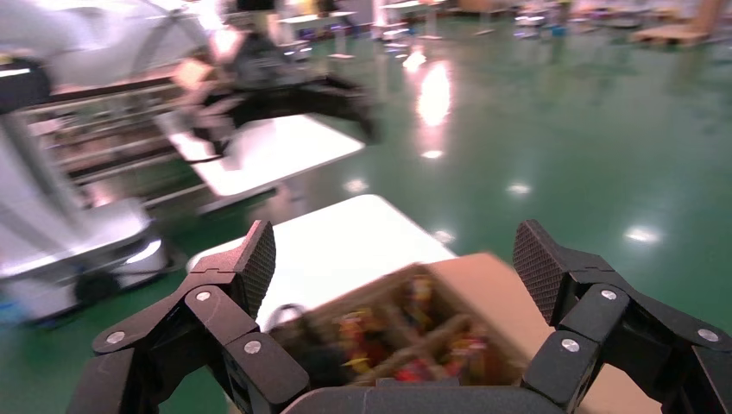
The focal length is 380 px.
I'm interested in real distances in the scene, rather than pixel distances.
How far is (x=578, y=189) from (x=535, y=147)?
0.61 metres

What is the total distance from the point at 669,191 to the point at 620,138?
78.0cm

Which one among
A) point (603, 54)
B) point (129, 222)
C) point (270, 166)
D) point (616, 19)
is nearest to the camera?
point (270, 166)

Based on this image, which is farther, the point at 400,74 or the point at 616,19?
the point at 616,19

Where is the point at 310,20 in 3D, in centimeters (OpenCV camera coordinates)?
(-81.0, -262.5, 514.5)

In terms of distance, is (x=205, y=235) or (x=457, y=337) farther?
(x=205, y=235)

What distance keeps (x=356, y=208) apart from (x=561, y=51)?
561.1 cm

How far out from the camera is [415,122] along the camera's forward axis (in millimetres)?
3230

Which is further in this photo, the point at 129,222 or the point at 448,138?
the point at 448,138

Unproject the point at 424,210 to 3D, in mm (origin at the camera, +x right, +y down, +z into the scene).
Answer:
(309, -6, 2116)

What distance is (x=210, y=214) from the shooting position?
225.9cm

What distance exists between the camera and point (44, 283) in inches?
57.88

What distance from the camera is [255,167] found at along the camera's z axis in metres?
1.33

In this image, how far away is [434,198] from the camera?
2215 mm

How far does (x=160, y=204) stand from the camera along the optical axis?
2352 millimetres

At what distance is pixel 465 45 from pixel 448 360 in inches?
249.99

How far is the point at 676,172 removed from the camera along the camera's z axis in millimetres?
2364

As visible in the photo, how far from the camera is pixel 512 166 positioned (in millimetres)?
2518

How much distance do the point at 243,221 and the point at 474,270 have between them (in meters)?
1.86

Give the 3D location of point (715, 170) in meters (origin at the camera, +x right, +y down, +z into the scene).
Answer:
(2.202, -0.260, 2.374)

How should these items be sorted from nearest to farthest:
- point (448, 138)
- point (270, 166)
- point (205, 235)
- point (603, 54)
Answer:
1. point (270, 166)
2. point (205, 235)
3. point (448, 138)
4. point (603, 54)

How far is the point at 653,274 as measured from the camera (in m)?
1.63

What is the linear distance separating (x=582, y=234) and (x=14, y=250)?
2.46 meters
